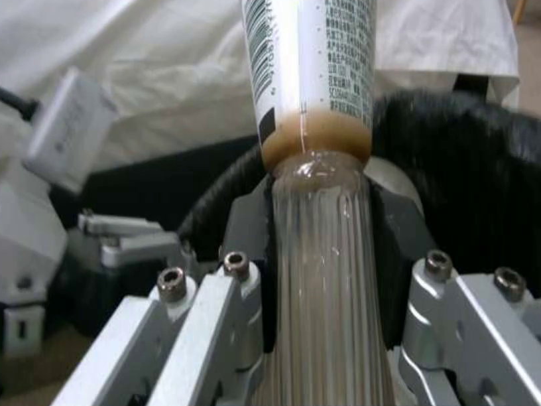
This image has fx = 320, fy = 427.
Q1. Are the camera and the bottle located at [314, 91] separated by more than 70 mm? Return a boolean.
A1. True

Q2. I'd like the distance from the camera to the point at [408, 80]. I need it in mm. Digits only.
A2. 465

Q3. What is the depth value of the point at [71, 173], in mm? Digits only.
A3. 168

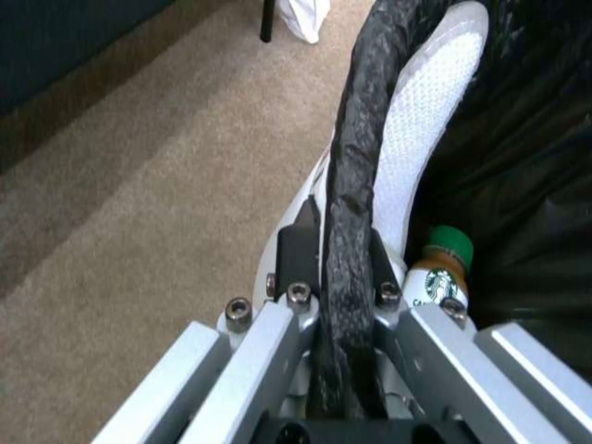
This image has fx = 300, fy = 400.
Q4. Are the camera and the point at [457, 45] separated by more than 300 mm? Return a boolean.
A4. False

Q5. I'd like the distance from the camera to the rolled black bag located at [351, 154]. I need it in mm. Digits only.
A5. 100

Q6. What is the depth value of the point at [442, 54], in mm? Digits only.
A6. 138

